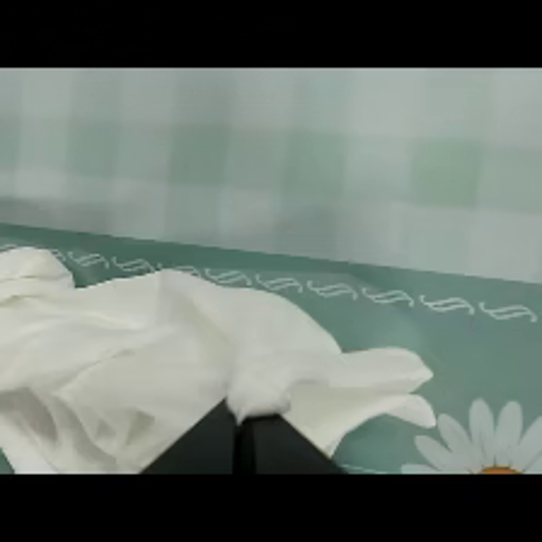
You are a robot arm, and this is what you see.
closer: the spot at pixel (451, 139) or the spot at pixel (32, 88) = spot at pixel (451, 139)
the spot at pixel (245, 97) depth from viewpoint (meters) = 0.36
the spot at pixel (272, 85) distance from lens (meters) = 0.36
